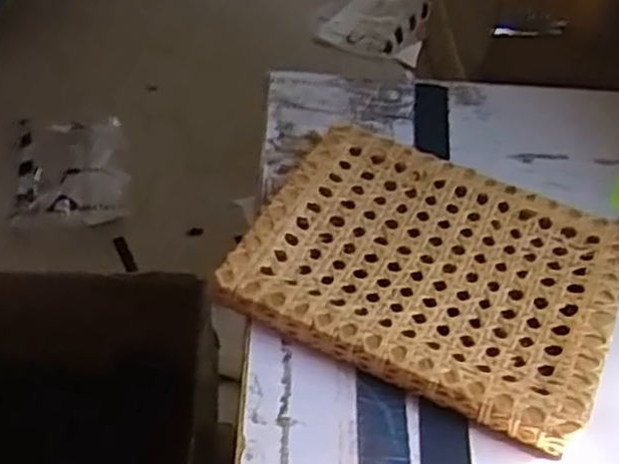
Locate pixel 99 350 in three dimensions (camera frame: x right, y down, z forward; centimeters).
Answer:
(-29.6, 16.7, 110.5)

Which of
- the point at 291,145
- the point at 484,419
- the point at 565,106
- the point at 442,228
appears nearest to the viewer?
the point at 484,419

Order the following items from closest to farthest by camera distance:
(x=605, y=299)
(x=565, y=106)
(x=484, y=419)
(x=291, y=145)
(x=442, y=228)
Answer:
1. (x=484, y=419)
2. (x=605, y=299)
3. (x=442, y=228)
4. (x=291, y=145)
5. (x=565, y=106)

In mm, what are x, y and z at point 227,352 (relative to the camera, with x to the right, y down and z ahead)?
(-155, 226, 1471)

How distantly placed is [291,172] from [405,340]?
0.754ft

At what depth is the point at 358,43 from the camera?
7.603ft

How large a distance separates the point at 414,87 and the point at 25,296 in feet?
2.01

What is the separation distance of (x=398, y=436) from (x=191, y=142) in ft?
4.30

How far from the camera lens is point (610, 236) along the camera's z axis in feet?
2.37

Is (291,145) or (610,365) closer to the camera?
(610,365)

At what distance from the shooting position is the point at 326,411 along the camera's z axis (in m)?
0.61

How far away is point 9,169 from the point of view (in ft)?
6.29

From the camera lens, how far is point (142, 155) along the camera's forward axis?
182.6cm

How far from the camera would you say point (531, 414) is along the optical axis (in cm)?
58.6

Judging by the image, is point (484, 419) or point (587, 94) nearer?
point (484, 419)

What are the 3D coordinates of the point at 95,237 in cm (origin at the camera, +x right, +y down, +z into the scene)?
(-48.8, 1.2, 179.3)

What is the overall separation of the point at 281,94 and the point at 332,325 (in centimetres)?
35.6

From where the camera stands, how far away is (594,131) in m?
0.87

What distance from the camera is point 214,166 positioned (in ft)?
5.88

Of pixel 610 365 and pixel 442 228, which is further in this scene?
pixel 442 228

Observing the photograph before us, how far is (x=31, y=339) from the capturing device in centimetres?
110.5

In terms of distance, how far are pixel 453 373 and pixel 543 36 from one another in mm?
1449

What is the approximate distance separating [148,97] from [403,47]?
852 millimetres
